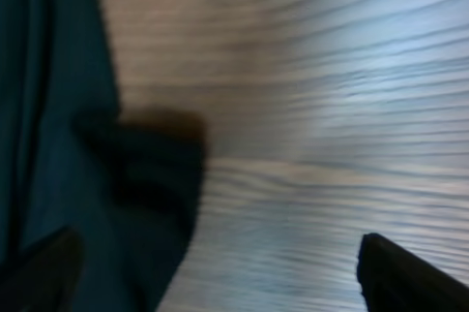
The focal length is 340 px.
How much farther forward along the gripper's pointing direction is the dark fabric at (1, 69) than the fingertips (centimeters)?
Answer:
around 10.6 centimeters
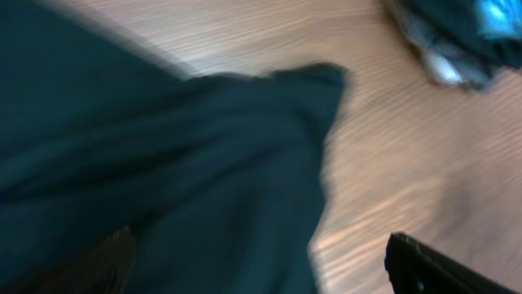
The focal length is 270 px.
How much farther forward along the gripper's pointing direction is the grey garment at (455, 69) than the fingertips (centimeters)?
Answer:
around 25.5 centimeters
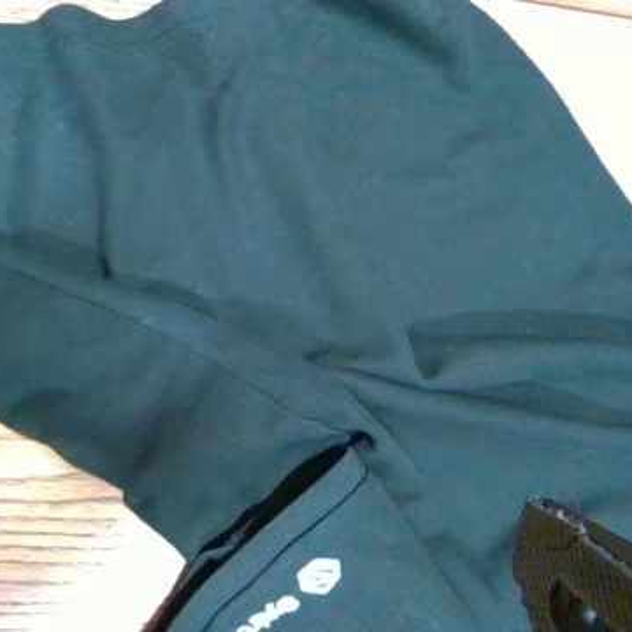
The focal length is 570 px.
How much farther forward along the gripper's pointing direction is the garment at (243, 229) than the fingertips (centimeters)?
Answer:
around 20.7 centimeters
